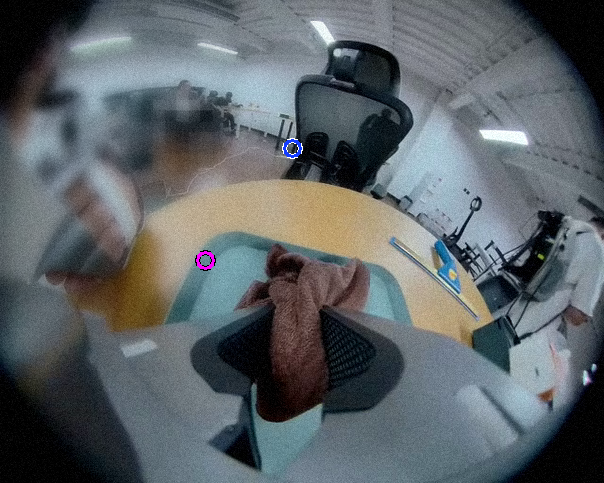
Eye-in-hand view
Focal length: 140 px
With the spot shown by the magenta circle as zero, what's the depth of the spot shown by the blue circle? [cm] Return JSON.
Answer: {"value_cm": 330.5}
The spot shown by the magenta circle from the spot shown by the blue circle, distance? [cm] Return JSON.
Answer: {"value_cm": 408.0}
